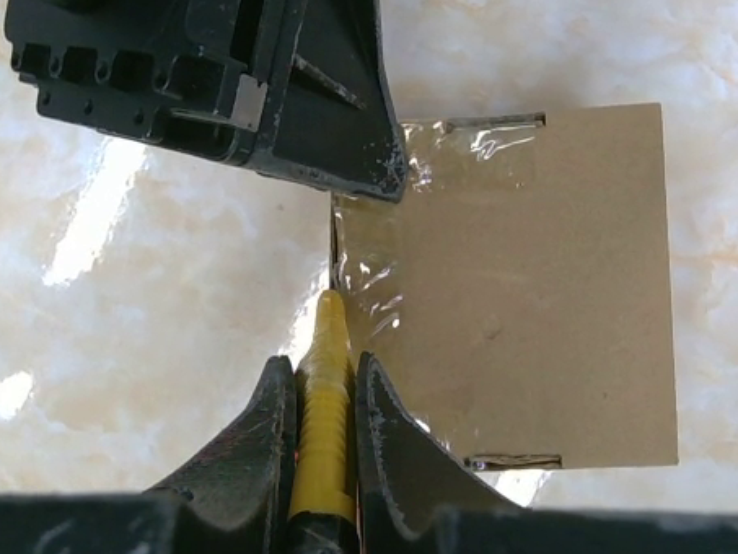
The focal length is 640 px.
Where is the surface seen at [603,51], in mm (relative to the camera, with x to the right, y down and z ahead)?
(93, -89, 255)

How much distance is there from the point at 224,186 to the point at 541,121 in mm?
131

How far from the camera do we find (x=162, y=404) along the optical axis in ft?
0.867

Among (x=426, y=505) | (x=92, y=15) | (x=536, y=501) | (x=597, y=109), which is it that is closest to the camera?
(x=426, y=505)

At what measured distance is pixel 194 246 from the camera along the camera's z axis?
26.3cm

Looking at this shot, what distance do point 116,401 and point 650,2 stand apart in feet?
0.889

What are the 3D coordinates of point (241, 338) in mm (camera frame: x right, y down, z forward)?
(-53, 25, 263)

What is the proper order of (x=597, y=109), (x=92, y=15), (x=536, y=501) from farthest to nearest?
1. (x=536, y=501)
2. (x=597, y=109)
3. (x=92, y=15)

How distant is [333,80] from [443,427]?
10.9 centimetres

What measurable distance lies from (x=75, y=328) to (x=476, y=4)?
212mm

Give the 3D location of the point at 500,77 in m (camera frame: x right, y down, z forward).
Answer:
(0.053, -0.080, 0.257)

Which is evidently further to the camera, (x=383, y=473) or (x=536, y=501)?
(x=536, y=501)

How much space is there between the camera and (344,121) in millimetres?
167

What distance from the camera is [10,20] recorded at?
147 mm

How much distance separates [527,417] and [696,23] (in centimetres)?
17.3

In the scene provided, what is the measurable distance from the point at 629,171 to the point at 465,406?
0.087m

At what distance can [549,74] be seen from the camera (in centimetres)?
25.6

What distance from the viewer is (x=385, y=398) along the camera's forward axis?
11.5 cm

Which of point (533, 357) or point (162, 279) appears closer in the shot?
point (533, 357)

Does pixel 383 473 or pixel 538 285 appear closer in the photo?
pixel 383 473

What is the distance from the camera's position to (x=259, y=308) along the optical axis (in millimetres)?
262

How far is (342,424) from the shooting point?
11.2cm

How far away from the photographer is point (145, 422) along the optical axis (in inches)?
10.42
